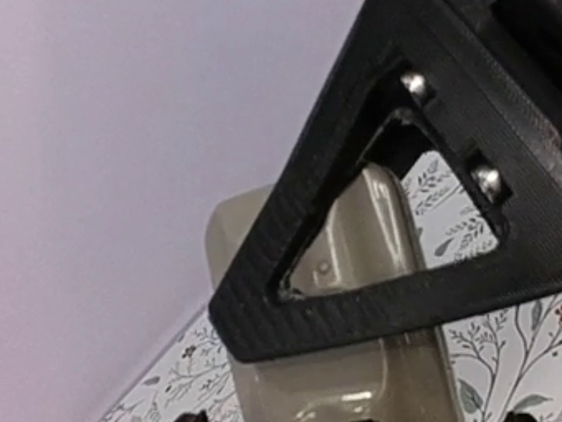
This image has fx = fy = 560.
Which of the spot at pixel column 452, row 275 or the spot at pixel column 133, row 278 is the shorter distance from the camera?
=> spot at pixel column 452, row 275
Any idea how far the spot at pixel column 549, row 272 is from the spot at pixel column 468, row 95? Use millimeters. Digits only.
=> 32
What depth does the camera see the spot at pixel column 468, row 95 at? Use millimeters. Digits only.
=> 88
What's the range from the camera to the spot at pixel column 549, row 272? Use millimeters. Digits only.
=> 81
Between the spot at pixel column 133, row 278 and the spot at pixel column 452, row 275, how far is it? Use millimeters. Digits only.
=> 580
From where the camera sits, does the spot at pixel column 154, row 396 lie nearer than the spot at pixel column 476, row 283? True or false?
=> False
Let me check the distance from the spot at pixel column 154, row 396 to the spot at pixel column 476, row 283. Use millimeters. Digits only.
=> 553
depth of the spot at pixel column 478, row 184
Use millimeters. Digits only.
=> 89
